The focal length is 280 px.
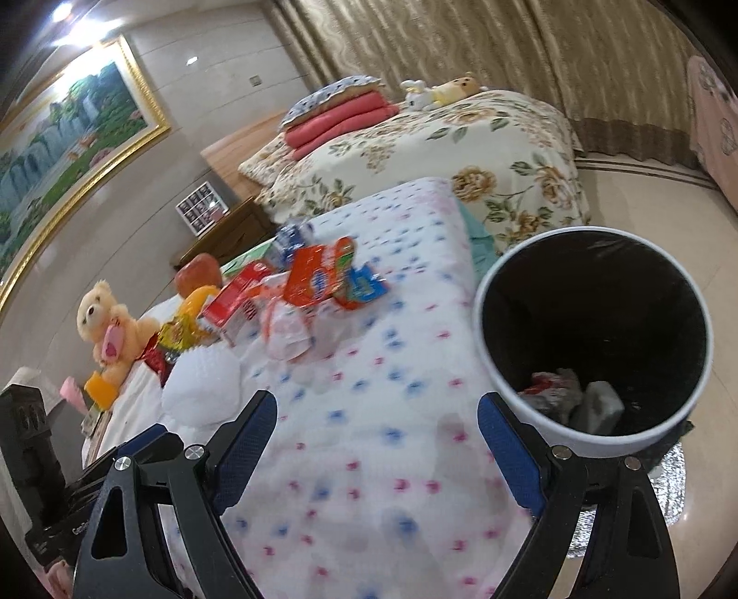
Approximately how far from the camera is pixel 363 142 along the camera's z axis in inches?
37.37

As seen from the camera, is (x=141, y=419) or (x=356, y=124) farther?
(x=356, y=124)

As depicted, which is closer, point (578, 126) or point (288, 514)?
point (288, 514)

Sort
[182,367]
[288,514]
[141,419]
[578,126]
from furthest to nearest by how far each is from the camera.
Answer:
[578,126] → [141,419] → [182,367] → [288,514]

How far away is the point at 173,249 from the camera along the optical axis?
4.406ft

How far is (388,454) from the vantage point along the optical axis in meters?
0.137

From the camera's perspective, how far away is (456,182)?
0.779 metres

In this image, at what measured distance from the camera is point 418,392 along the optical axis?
0.156 meters

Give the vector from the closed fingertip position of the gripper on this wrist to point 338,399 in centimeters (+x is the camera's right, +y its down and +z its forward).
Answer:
(-2.5, 1.7, 4.8)

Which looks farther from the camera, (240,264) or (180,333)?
(240,264)

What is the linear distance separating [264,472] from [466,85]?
4.753 ft

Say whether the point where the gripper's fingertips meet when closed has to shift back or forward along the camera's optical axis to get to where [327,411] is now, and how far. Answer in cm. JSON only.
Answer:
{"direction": "forward", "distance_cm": 4.5}

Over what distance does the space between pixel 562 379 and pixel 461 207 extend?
0.319 meters

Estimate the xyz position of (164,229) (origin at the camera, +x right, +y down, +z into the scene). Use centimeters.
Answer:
(-123.9, -51.5, 127.8)

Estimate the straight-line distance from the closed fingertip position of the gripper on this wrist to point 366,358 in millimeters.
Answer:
65

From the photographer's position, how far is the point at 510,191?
690 mm

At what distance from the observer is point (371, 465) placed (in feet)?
0.444

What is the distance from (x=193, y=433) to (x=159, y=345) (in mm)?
146

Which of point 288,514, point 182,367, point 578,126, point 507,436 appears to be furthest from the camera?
point 578,126

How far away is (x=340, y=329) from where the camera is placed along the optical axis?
226mm

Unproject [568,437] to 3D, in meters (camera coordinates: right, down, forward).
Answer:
(0.102, 0.063, 0.114)

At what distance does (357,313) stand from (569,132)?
1595 millimetres

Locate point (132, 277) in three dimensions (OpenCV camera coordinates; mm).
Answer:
(-1386, -226, 1171)

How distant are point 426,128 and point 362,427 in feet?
3.095

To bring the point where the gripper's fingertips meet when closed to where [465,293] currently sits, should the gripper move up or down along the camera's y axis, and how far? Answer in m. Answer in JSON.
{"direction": "up", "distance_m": 0.054}

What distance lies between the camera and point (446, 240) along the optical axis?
10.03 inches

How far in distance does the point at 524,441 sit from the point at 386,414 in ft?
0.300
